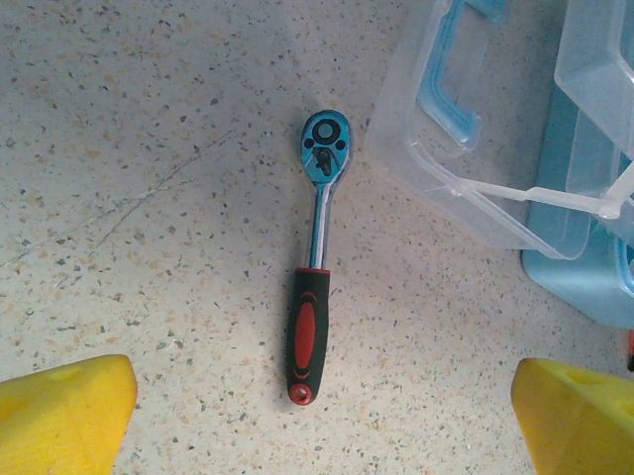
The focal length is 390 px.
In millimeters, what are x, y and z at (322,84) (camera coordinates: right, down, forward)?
(3, -89, 224)

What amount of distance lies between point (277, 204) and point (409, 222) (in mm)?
92

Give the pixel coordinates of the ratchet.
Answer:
(315, 257)

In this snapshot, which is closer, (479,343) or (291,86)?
(291,86)

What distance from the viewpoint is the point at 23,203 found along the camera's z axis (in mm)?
149

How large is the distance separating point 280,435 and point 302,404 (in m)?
0.023

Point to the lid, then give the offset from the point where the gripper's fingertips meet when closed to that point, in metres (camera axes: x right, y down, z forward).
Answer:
(466, 168), offset (0.107, -0.084, 0.185)

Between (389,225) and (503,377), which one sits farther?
(503,377)

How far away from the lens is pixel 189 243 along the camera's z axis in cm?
17.9

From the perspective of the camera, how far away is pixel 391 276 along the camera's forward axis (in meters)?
0.236

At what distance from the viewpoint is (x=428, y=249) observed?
0.830 feet

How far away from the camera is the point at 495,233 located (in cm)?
27.7

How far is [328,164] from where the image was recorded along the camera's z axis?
7.80 inches

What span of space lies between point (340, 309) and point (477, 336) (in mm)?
117

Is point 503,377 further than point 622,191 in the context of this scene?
Yes

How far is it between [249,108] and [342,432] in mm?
181

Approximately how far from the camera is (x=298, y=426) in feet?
0.647

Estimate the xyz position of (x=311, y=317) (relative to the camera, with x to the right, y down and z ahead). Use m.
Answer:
(-0.003, 0.039, 0.187)

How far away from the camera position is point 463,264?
268 millimetres
